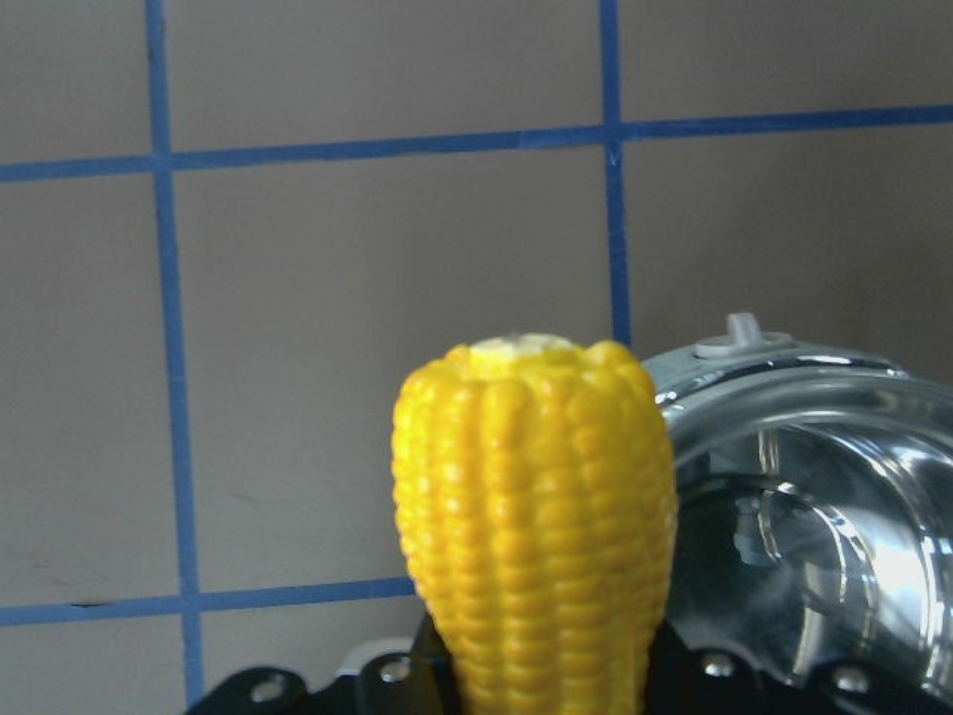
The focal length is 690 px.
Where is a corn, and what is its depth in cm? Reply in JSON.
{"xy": [533, 477], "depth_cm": 11.0}
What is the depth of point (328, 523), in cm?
38.0
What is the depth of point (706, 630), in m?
0.360
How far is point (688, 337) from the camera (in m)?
0.383
